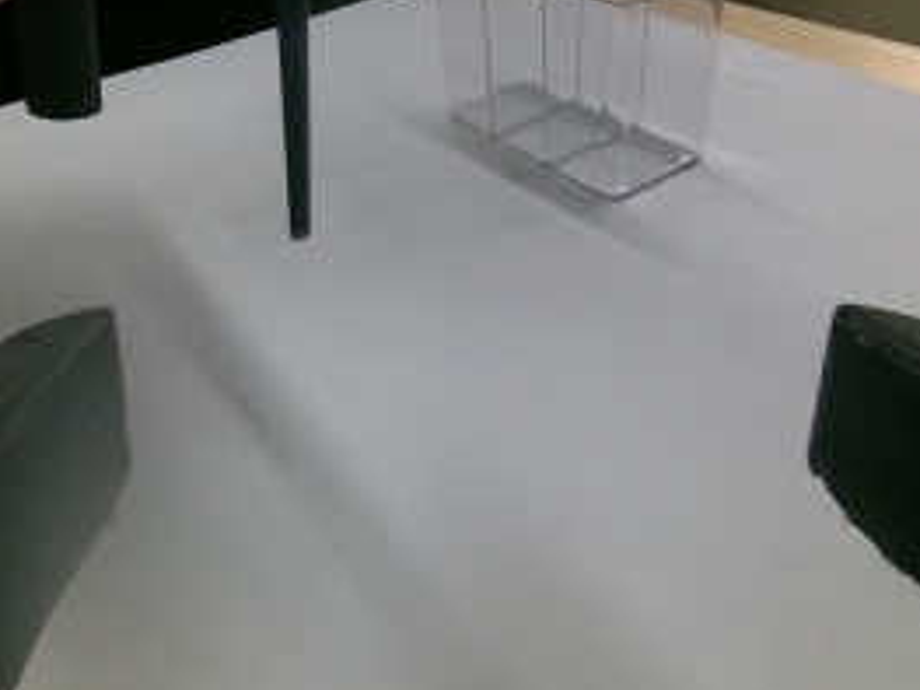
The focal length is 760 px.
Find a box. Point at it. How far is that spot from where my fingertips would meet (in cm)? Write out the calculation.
Where the fingertips would meet: at (461, 334), depth ≈ 11.2 cm
Box: at (578, 36), depth ≈ 29.5 cm
Ahead = object depth - fingertip depth = 29.5 - 11.2 = 18.3 cm
Right of the fingertips ≈ 6.0 cm
Down from the fingertips ≈ -10.5 cm
Straight-line distance = √(ahead² + right² + down²) = √(18.3² + 6.0² + (-10.5)²) = 21.9 cm
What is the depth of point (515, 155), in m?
0.365
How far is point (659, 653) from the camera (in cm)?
17.3
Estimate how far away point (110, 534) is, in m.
0.219
